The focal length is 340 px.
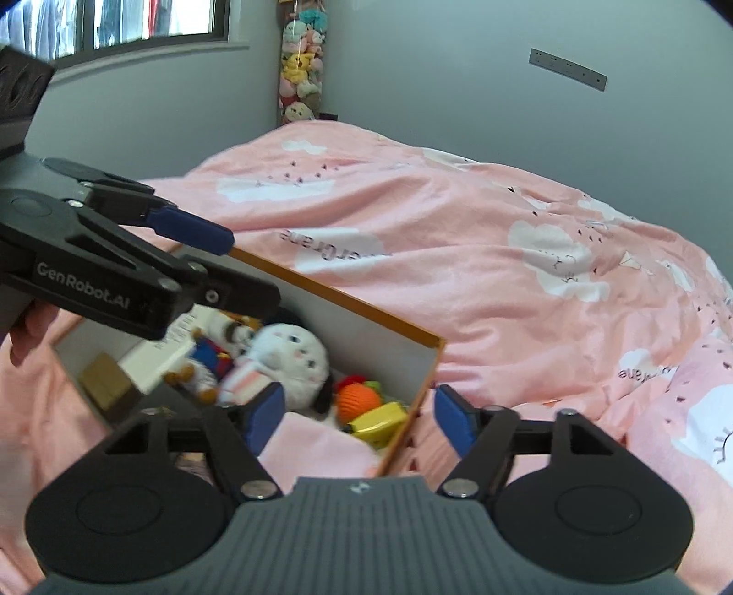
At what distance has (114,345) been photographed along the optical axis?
0.303m

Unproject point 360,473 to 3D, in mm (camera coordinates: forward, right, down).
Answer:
(242, 1, 125)

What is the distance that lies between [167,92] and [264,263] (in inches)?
63.17

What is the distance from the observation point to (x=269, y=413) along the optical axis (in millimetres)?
111

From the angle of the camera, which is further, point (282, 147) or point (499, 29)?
point (499, 29)

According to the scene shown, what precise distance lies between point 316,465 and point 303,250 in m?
0.324

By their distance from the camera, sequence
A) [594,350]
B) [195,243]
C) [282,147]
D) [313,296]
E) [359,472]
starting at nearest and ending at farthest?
[195,243], [359,472], [313,296], [594,350], [282,147]

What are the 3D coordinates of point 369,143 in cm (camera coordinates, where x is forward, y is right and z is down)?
(93.7, 2.9, -49.6)

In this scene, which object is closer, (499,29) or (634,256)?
(634,256)

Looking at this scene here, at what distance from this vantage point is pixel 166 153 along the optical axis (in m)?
1.408

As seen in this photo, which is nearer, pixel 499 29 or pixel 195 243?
pixel 195 243

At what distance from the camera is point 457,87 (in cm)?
158.7

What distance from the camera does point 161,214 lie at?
0.164 metres

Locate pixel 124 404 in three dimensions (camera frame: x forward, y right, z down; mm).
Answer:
(265, -228, 92)

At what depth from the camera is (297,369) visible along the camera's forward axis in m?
0.302

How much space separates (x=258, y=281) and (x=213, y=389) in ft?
0.635

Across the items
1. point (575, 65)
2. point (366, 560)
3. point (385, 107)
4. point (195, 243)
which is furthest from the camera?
point (385, 107)

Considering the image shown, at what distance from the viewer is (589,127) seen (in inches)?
52.95

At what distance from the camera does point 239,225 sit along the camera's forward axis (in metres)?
0.494

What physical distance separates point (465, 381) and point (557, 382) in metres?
0.124

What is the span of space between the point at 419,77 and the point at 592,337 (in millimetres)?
1846

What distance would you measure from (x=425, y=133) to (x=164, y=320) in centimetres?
208.4

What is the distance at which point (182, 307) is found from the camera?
0.379 ft
